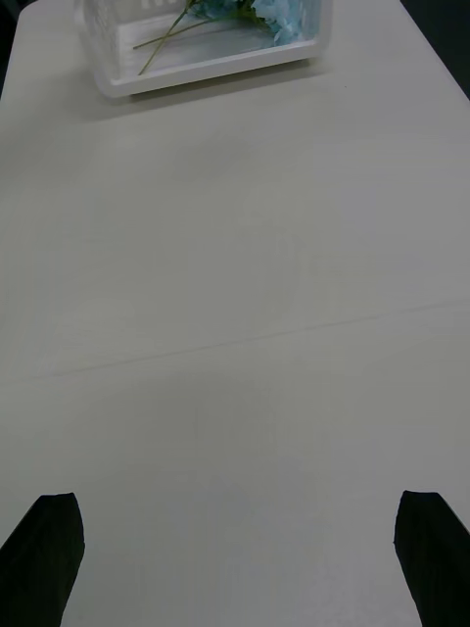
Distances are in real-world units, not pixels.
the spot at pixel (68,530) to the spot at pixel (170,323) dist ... 340 mm.
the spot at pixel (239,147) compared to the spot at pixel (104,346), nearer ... The spot at pixel (104,346).
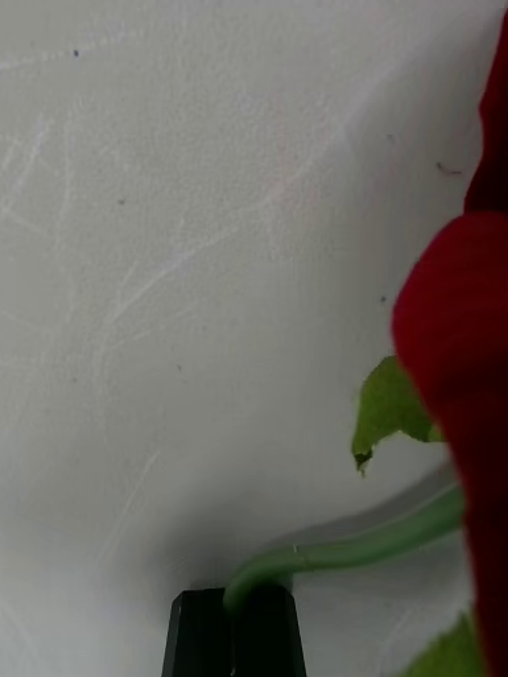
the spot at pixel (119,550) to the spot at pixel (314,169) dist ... 73 mm.
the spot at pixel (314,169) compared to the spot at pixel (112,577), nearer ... The spot at pixel (314,169).
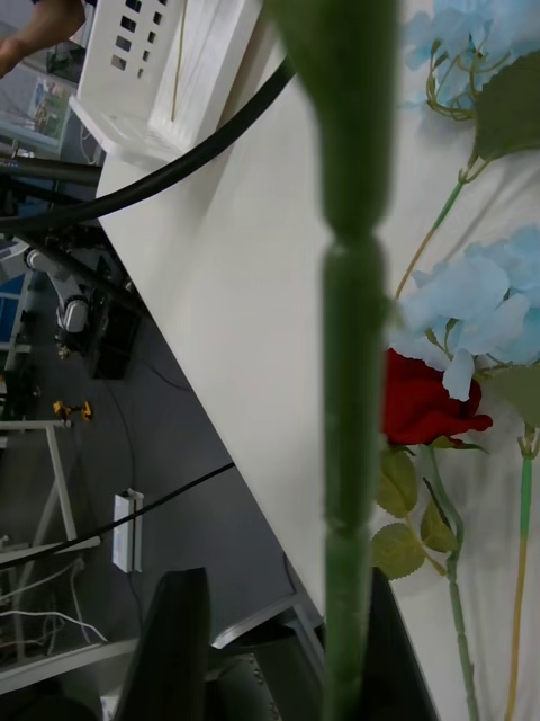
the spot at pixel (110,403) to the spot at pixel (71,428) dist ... 814 mm.
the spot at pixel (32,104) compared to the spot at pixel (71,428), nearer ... The spot at pixel (71,428).
